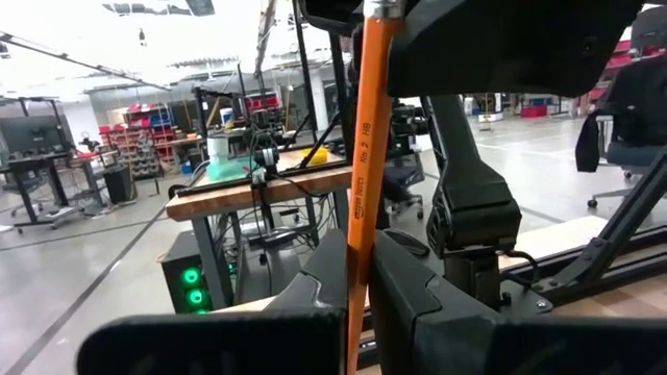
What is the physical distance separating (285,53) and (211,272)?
407.3cm

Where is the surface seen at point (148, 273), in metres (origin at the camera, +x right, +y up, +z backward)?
(-1.487, -0.661, -2.662)

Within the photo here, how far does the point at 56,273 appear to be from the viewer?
2887 mm

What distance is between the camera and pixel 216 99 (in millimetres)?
2728

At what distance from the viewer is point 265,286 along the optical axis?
1.76 meters

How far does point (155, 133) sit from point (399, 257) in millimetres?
5721

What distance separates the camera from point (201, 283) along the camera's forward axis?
1.66 metres

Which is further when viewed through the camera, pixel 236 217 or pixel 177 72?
pixel 177 72

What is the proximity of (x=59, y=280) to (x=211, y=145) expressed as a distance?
215.7 centimetres

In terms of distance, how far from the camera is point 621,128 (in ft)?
7.85

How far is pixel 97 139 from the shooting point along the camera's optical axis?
4.83 m

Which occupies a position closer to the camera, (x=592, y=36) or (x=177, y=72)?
(x=592, y=36)

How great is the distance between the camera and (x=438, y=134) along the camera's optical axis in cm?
35.1

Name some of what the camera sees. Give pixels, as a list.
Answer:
- orange pencil (359,156)

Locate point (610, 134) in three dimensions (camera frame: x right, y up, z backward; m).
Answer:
(2.012, 0.406, -2.448)

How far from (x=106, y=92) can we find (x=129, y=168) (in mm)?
1108

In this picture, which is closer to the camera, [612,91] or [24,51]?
[612,91]

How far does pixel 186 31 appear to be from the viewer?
4545 mm
